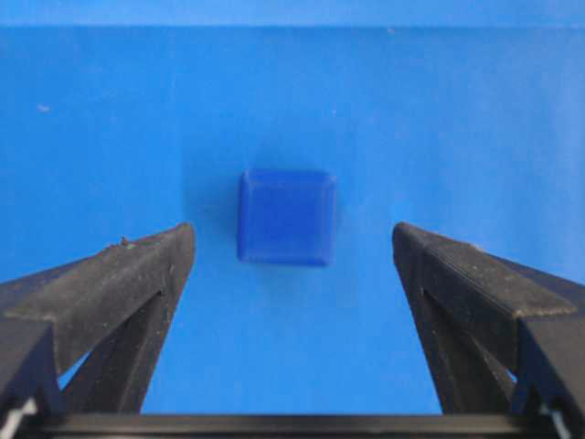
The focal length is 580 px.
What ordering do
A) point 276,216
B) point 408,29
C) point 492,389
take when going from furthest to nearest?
point 408,29 > point 276,216 > point 492,389

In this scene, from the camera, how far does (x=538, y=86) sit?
0.272 metres

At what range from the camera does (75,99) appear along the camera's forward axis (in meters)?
0.275

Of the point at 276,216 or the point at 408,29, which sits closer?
the point at 276,216

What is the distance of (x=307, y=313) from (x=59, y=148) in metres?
0.143

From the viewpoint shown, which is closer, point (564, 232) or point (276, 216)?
point (276, 216)

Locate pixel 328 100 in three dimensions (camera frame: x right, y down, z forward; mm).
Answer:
(21, -54, 274)

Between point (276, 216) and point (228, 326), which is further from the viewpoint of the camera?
point (228, 326)

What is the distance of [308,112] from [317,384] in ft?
0.435

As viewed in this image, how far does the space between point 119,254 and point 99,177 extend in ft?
0.520

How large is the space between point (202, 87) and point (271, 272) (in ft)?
0.308

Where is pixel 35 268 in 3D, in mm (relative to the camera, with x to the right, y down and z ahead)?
(-121, 26, 283)

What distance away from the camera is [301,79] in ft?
0.896

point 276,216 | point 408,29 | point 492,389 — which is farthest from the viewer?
point 408,29

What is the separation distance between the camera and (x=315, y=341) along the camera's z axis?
0.937 ft

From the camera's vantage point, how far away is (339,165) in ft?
0.909

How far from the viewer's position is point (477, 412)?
4.71 inches

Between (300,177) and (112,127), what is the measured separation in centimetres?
9.7

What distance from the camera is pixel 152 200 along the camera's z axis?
28.0 cm

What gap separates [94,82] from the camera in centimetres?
27.4

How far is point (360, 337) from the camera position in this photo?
28.5cm

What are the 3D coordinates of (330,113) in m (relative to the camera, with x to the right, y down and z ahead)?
(0.022, -0.048, 0.275)

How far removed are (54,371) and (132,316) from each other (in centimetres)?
4.8
